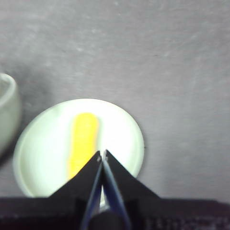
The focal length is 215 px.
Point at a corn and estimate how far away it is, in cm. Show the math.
Position in the image: (82, 141)
Endpoints: (71, 145), (96, 148)
Size in the image = sqrt((96 - 71)^2 + (148 - 145)^2) = 25 px
Real size: about 3.9 cm
Distance from the camera = focal length * real size / size in the image = 215 * 3.9 / 25 = 33.5 cm
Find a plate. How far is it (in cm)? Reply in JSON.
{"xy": [42, 153], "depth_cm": 36.7}
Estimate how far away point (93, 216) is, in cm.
8.9
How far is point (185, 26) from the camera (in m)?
0.56
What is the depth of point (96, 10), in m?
0.65
